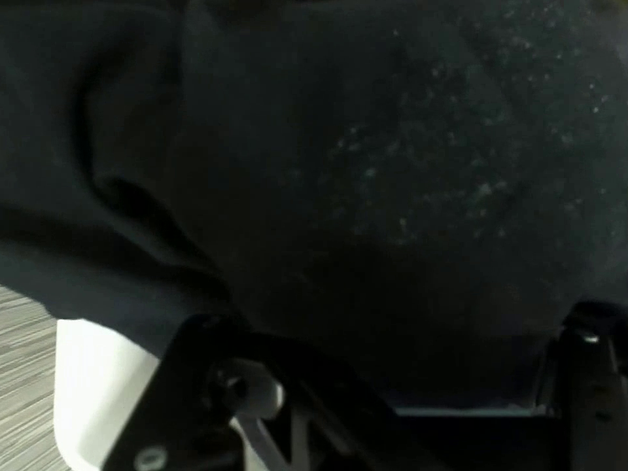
viewer distance to the surface at x=49, y=437 - 21 inches
viewer distance to the surface at x=16, y=378 - 19 inches
viewer distance to the surface at x=17, y=313 - 18 inches
viewer distance to the surface at x=47, y=417 - 21 inches
viewer distance to the surface at x=38, y=371 - 20 inches
straight-line distance the surface at x=16, y=378 to the surface at x=49, y=437 - 4 inches
